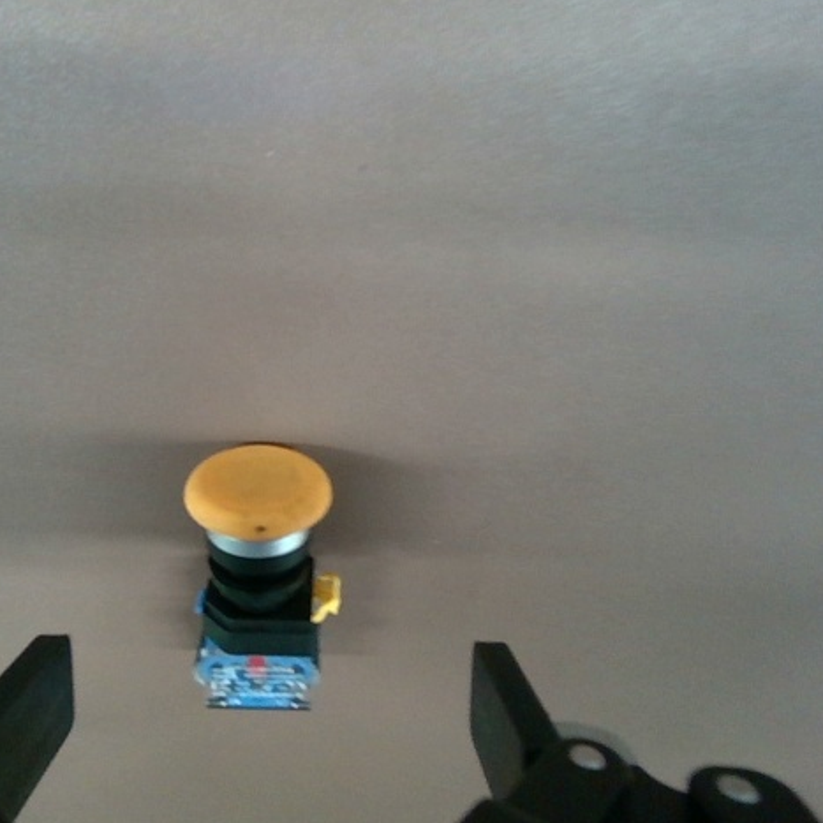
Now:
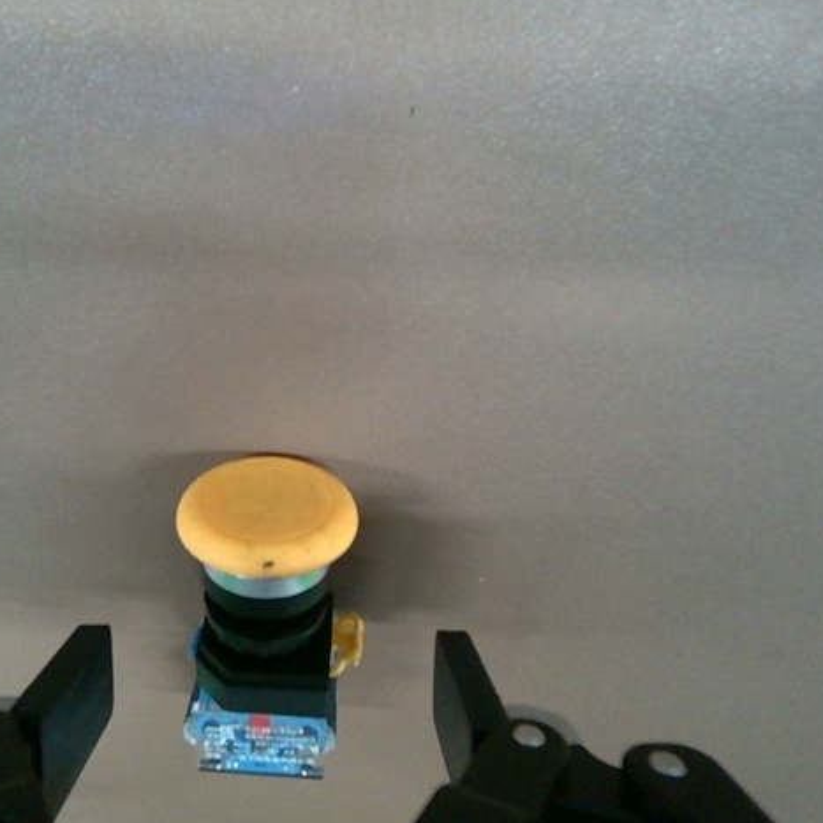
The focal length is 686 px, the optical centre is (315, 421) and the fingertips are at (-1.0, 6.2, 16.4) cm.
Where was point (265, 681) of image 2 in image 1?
[259, 627]
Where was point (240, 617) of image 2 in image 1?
[238, 575]
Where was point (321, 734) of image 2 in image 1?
[308, 671]
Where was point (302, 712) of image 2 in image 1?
[291, 653]
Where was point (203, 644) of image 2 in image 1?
[208, 599]
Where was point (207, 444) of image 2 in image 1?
[197, 414]
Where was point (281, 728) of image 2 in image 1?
[274, 667]
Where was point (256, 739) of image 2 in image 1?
[254, 677]
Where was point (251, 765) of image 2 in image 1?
[250, 701]
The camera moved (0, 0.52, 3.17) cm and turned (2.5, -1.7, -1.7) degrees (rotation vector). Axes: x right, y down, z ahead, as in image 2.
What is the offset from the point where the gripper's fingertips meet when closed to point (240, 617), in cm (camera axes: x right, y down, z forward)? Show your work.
Match in image 1: (238, 575)
Lens distortion: small
With the camera's turn undone = (238, 575) rotated by (-2.5, 1.7, 1.7) degrees = (253, 604)
Shift in x = 253 - 240 = 13 px
Pixels from centre = 253 - 315 = -62 px
Depth = (focal length × move right - pixels from centre × move ahead) / shift = (686 × 0 - (-62) × 3.17) / 13 = (0 - (-196.54)) / 13 = 196.54 / 13 = 15.1 cm
Right of the camera = (x - centre x) × depth / focal length = (240 - 315) × 15.1 / 686 = -1.7 cm
Down from the camera = (y - centre y) × depth / focal length = (617 - 421) × 15.1 / 686 = 4.3 cm
Offset = (right, down, depth) - fingertips = (-1.7, 4.3, 15.1) - (-1.0, 6.2, 16.4) = (-0.7, -1.9, -1.3) cm
Between the fingers? no
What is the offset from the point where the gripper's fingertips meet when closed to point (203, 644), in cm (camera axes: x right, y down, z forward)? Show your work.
Match in image 1: (208, 599)
Lens distortion: small
With the camera's turn undone = (208, 599) rotated by (-2.5, 1.7, 1.7) degrees = (222, 627)
Shift in x = 222 - 203 = 19 px
Pixels from centre = 222 - 315 = -93 px
Depth = (focal length × move right - pixels from centre × move ahead) / shift = (686 × 0 - (-93) × 3.17) / 19 = (0 - (-294.81)) / 19 = 294.81 / 19 = 15.5 cm
Right of the camera = (x - centre x) × depth / focal length = (203 - 315) × 15.5 / 686 = -2.5 cm
Down from the camera = (y - centre y) × depth / focal length = (644 - 421) × 15.5 / 686 = 5.0 cm
Offset = (right, down, depth) - fingertips = (-2.5, 5.0, 15.5) - (-1.0, 6.2, 16.4) = (-1.5, -1.2, -0.9) cm
Between the fingers? maybe
